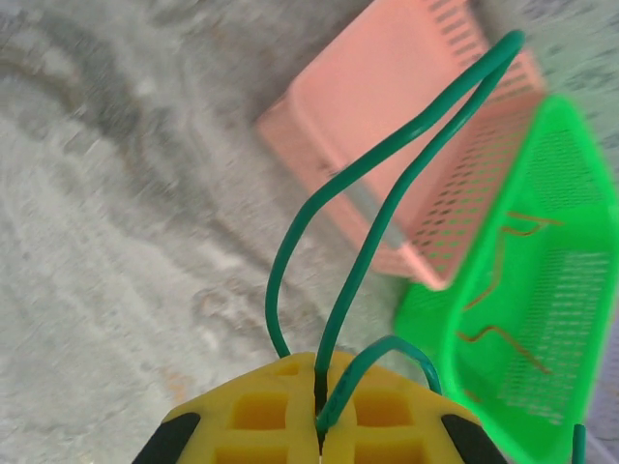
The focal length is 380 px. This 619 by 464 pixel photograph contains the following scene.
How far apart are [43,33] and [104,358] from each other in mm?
216

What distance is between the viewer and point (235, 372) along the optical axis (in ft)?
0.995

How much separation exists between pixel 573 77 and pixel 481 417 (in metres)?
0.427

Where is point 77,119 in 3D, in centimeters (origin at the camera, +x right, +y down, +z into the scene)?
(-15.7, -7.5, 25.0)

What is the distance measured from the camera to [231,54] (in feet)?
1.022

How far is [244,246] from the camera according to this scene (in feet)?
1.023

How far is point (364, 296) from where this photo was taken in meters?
0.379

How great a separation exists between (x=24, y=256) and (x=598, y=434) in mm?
815

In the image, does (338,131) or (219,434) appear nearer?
(219,434)

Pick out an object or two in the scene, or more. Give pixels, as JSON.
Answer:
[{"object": "green cable", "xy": [394, 198]}]

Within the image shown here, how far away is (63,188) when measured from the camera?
0.801 feet

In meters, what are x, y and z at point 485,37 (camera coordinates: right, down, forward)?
(0.194, -0.222, 0.426)

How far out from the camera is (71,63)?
249 millimetres

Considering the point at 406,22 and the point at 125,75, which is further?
the point at 406,22

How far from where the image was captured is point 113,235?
0.851 ft

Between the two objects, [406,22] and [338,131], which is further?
[406,22]

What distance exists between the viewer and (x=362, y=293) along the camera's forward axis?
378mm

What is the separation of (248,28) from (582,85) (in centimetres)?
42.7
